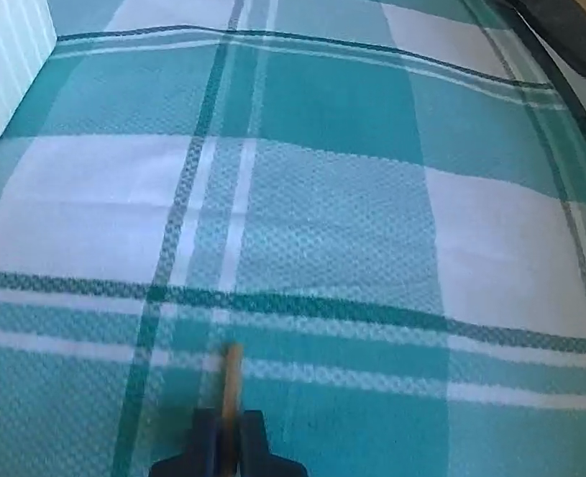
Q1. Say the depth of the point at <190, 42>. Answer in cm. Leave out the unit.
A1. 22.7

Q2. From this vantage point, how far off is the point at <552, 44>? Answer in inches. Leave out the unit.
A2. 9.6

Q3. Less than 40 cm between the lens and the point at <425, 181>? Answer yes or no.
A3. yes

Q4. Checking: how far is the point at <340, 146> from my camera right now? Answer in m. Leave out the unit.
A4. 0.187

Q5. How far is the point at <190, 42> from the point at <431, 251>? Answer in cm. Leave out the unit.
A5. 16.9

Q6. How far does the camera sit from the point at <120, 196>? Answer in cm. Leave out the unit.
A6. 16.0

